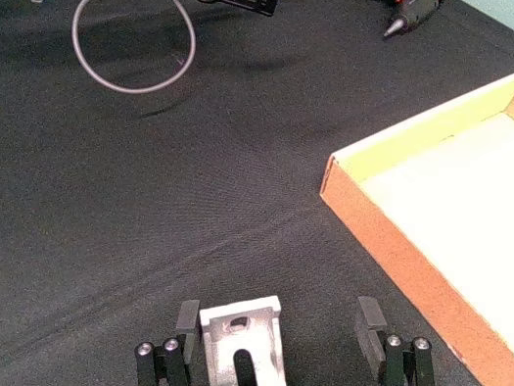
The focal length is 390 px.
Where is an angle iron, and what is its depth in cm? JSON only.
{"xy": [239, 345], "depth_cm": 19.1}
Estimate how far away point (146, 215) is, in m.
0.24
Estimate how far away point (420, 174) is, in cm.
27.7
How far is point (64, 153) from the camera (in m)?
0.27
